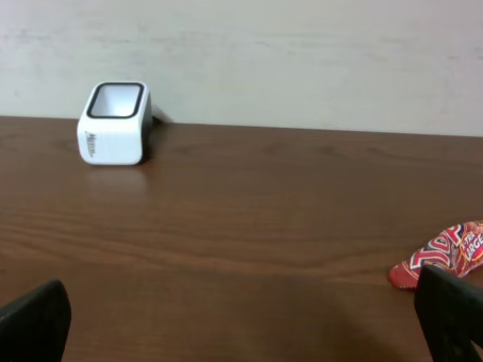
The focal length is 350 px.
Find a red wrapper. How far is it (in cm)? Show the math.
Location: (468, 243)
Opposite edges: (450, 228), (473, 268)
Apparent span = √((473 - 450)² + (268 - 228)²) = 46 px
Real span ≈ 4.0 cm
Distance = focal length × real span / apparent span = 350 × 4.0 / 46 = 30.4 cm
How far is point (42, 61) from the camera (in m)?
0.594
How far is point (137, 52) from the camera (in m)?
0.571
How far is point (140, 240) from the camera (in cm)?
36.0
